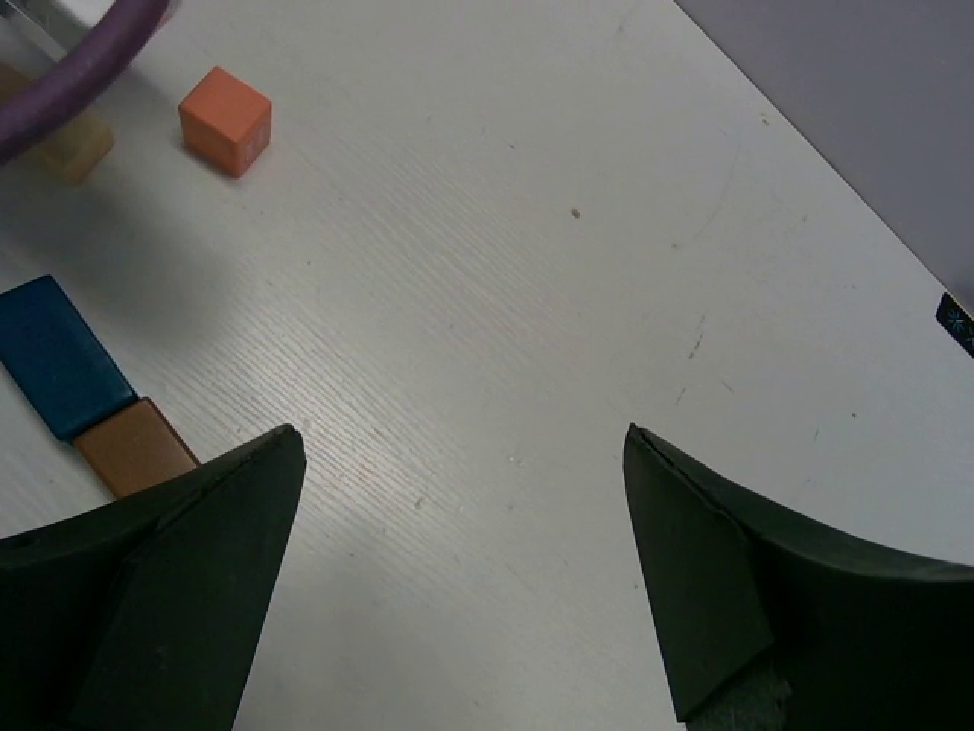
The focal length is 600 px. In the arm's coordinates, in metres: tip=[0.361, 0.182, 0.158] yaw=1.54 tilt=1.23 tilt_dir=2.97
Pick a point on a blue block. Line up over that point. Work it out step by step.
Blue block: pixel (52, 354)
Where the gripper would land: (360, 499)
Error right in the picture: about -0.123 m
Error up in the picture: about 0.044 m
Picture right, in the arm's axes = (cos(yaw), sin(yaw)) = (cos(1.54), sin(1.54)) = (0.031, 1.000)
Picture up, in the arm's axes = (-sin(yaw), cos(yaw)) = (-1.000, 0.031)
Move = error right * picture right + error up * picture up = -0.123 * (0.031, 1.000) + 0.044 * (-1.000, 0.031) = (-0.048, -0.122) m
New position = tip + move = (0.361, 0.182) + (-0.048, -0.122) = (0.313, 0.060) m
Distance to move = sqrt((-0.048)^2 + (-0.122)^2) = 0.131 m
Already lined up (within 0.02 m)? 0.131 >= 0.02, so no
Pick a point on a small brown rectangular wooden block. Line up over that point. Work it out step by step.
Small brown rectangular wooden block: pixel (133, 450)
Where the gripper would land: (360, 499)
Error right in the picture: about -0.091 m
Error up in the picture: about 0.010 m
Picture right, in the arm's axes = (cos(yaw), sin(yaw)) = (cos(1.54), sin(1.54)) = (0.031, 1.000)
Picture up, in the arm's axes = (-sin(yaw), cos(yaw)) = (-1.000, 0.031)
Move = error right * picture right + error up * picture up = -0.091 * (0.031, 1.000) + 0.010 * (-1.000, 0.031) = (-0.013, -0.091) m
New position = tip + move = (0.361, 0.182) + (-0.013, -0.091) = (0.348, 0.091) m
Distance to move = sqrt((-0.013)^2 + (-0.091)^2) = 0.092 m
Already lined up (within 0.02 m)? 0.092 >= 0.02, so no
